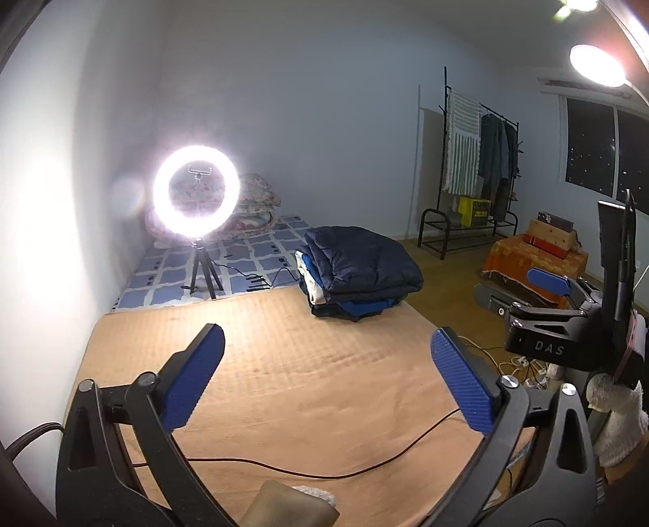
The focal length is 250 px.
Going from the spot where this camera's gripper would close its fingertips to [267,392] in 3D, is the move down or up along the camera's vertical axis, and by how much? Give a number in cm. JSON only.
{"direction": "down", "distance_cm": 24.9}

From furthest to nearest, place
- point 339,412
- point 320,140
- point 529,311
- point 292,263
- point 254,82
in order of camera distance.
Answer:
point 320,140 → point 254,82 → point 292,263 → point 339,412 → point 529,311

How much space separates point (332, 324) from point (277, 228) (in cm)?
98.3

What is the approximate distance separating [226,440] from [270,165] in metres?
1.689

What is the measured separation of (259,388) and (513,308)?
0.491m

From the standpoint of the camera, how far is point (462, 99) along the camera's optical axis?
1.666 m

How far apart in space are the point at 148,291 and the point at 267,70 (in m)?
1.613

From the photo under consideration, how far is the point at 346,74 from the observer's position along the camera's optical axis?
1.609 m

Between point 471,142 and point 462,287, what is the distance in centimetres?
137.5

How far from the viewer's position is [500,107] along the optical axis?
7.486 ft

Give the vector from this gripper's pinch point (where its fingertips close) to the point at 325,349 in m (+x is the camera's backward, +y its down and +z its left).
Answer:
(-0.471, 0.198, 0.001)

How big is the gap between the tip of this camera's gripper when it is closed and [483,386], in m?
0.086

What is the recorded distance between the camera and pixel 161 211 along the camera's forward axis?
0.644 m

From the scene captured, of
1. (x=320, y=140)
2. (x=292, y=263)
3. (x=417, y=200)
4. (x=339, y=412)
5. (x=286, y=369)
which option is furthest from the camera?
(x=417, y=200)

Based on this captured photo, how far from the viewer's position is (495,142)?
5.796 feet

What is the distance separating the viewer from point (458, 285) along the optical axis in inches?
62.22

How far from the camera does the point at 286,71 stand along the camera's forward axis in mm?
1437

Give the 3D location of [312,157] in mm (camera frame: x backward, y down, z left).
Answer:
(-1786, -759, 103)

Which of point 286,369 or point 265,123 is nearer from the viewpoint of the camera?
point 286,369

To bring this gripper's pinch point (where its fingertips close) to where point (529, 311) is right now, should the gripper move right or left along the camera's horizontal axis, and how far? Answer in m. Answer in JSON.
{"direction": "right", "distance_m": 0.162}

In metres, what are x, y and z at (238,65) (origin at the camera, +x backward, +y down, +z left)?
(-1.283, -1.339, 0.607)

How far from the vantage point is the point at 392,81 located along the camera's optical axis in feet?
5.797

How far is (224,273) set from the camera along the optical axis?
964mm

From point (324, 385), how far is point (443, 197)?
2365 mm

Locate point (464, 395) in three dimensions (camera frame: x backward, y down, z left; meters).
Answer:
(-0.080, 0.057, -0.057)

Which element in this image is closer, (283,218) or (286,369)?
(286,369)

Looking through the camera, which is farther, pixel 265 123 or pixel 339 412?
pixel 265 123
